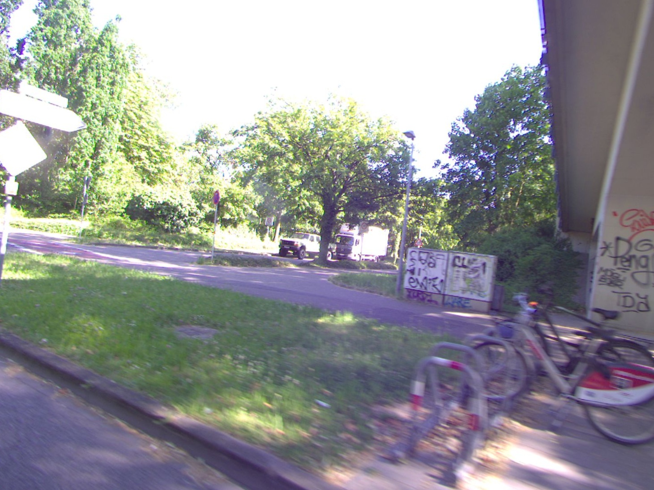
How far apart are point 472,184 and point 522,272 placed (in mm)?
10330

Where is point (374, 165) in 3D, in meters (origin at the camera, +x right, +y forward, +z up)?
(3.03, 27.34, 4.75)

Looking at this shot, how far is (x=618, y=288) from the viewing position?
10043 millimetres

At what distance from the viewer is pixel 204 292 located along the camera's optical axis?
9118mm

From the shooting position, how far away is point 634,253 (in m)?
9.56

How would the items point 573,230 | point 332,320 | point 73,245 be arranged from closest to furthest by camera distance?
point 332,320, point 573,230, point 73,245

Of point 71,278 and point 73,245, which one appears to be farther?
point 73,245

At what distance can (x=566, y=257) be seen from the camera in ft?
60.2

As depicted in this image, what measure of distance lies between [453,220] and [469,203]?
1.22 metres

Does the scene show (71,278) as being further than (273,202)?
No

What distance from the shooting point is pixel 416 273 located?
11762mm

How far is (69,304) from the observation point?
253 inches

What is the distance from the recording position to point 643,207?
903 cm

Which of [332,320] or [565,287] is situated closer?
[332,320]

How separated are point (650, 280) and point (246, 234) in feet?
114

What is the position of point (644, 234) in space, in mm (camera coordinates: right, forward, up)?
(7122, 9319, 236)

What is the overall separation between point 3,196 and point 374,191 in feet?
84.8

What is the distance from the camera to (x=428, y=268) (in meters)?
11.6

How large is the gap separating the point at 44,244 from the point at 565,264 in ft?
72.3

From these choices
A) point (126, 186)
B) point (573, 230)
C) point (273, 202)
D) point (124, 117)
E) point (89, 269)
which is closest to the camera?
point (89, 269)

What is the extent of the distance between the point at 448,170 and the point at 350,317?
1650 centimetres

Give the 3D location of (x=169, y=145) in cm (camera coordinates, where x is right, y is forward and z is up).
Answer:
(-1527, 4525, 933)

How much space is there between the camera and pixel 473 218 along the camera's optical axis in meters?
20.7
